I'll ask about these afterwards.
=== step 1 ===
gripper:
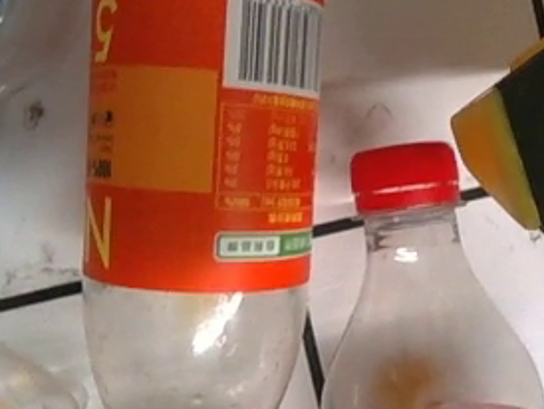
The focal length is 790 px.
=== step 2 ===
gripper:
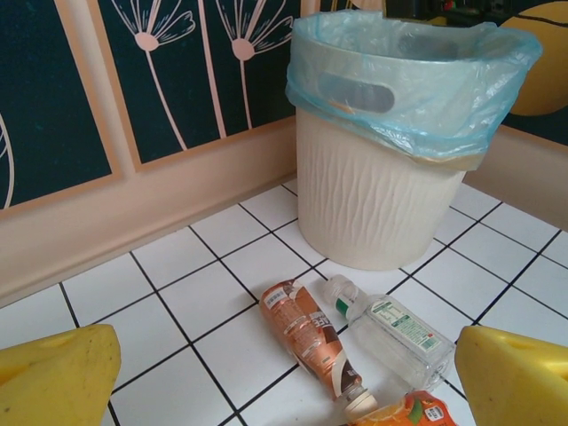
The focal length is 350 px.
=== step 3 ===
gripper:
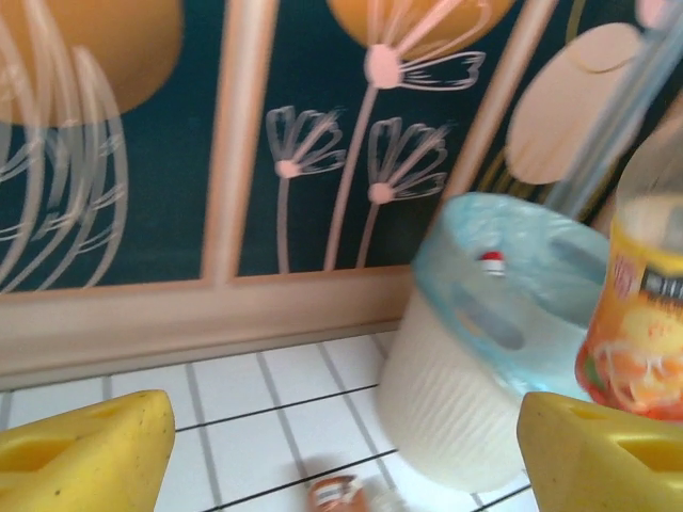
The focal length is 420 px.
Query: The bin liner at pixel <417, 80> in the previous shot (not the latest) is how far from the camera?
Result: 32.8cm.
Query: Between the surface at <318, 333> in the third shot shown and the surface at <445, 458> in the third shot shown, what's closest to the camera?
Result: The surface at <445, 458> in the third shot shown.
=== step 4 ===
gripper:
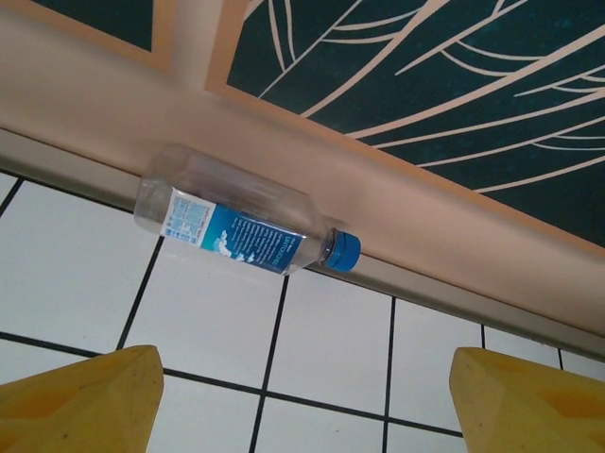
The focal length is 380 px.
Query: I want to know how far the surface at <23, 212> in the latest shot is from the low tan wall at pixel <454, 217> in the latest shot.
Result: 30.2cm.
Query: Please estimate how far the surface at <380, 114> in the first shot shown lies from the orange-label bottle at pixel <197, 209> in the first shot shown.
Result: 8.7cm.
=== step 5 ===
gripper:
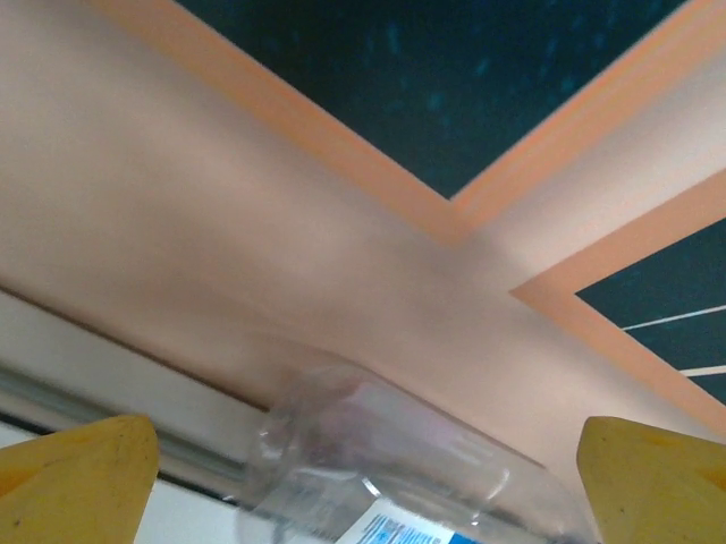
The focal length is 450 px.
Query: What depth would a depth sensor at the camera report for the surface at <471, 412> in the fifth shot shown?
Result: 15.3cm.
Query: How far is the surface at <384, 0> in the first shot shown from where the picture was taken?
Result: 25.0cm.
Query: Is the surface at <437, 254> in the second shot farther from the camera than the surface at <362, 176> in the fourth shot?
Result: Yes.
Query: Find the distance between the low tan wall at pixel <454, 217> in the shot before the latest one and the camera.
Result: 28.0cm.
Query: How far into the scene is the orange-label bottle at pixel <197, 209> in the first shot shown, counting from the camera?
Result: 18.6cm.
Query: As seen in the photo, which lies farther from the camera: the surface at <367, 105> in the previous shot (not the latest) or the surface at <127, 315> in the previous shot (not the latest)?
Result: The surface at <127, 315> in the previous shot (not the latest).
